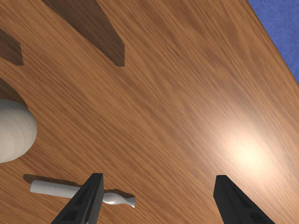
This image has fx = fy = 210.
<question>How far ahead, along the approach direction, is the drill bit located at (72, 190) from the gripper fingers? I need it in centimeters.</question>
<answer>About 6.4 cm, forward only.</answer>
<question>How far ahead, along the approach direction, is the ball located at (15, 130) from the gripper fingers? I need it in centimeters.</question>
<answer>About 3.5 cm, forward only.</answer>
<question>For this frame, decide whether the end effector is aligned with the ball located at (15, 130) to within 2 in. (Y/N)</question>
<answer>N.</answer>
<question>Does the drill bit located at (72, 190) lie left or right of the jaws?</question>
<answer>I'd say left.</answer>
